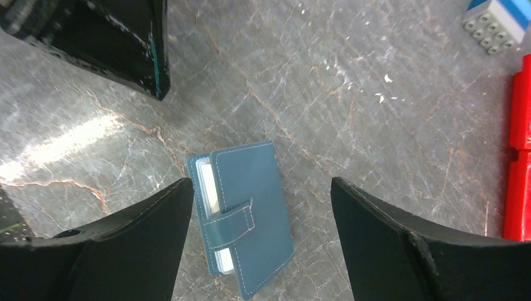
distance left right from fingers to the card holder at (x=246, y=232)? [cm]
left by 1.1 centimetres

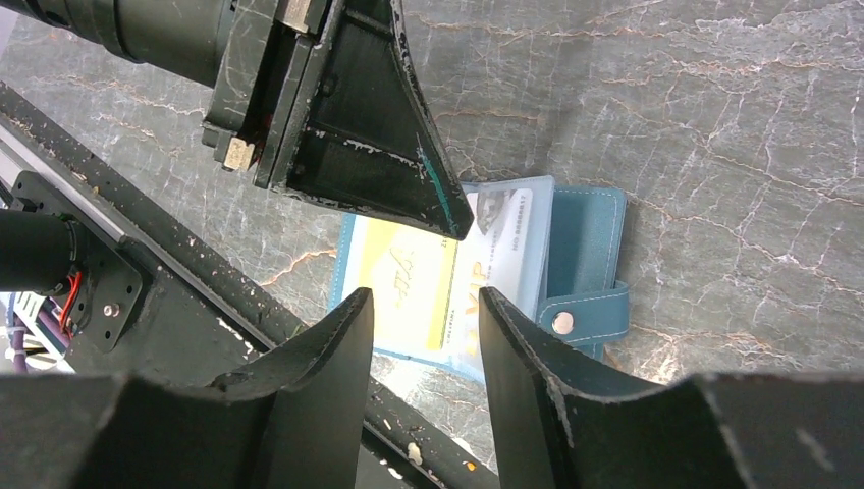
distance left right from fingers to the card holder at (x=583, y=310)? [cm]
right by 6.8 centimetres

